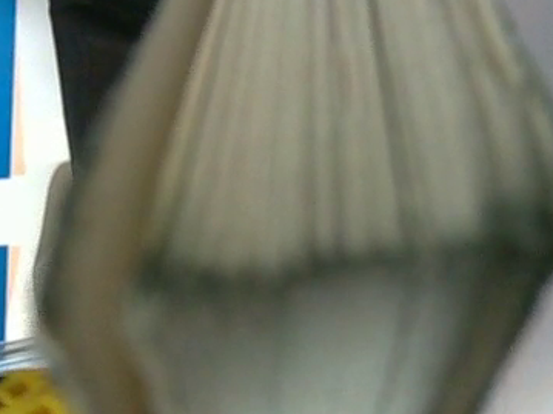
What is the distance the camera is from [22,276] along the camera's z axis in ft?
2.751

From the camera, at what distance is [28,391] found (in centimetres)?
29.9

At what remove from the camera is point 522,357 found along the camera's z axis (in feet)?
0.929

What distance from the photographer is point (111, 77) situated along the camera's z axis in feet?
1.492

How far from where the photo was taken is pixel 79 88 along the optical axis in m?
0.486

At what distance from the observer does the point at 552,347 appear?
269mm

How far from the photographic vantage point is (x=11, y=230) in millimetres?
762

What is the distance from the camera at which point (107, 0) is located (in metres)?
0.439

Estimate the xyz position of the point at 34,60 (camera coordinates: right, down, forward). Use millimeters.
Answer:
(-238, -143, 600)

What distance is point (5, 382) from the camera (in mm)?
302

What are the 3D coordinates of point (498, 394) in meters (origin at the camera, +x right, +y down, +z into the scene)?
(0.111, 0.094, 0.298)
